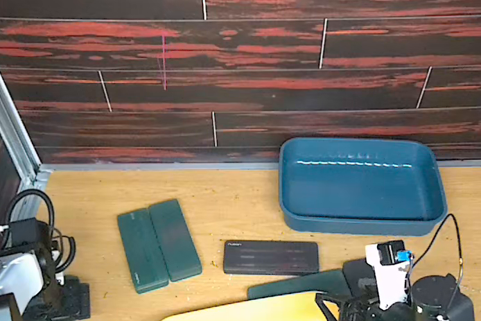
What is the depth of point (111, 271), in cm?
103.8
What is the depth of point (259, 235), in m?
1.100
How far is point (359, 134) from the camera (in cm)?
119.7
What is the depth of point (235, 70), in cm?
103.5
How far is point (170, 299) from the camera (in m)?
1.008
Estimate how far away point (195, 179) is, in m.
1.203
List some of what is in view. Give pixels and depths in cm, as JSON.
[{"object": "green pencil case", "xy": [144, 254], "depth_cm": 104.4}, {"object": "green pencil case", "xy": [181, 261], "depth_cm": 104.9}, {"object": "teal plastic tray", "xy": [371, 188], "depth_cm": 121.2}]
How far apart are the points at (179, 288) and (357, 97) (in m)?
0.555
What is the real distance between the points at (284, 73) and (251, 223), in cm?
32.5
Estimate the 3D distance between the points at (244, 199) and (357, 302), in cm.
50.8
